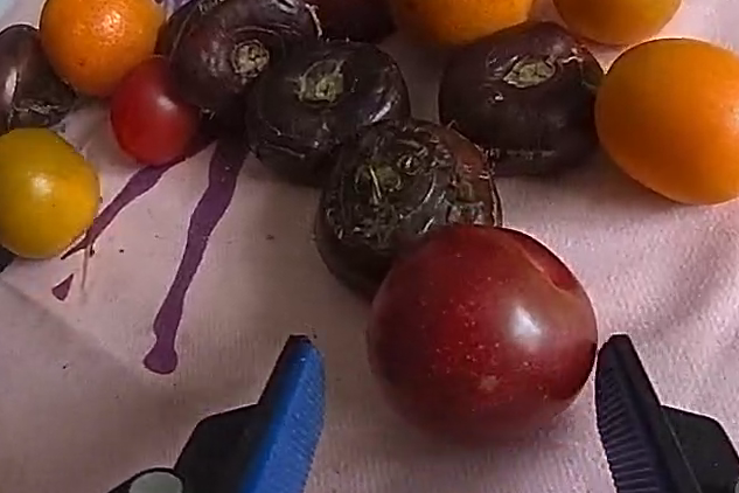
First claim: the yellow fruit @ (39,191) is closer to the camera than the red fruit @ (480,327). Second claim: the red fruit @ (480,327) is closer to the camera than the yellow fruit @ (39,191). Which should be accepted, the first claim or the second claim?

the second claim

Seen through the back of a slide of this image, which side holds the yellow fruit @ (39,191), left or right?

right

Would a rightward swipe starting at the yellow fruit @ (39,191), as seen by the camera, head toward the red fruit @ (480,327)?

yes

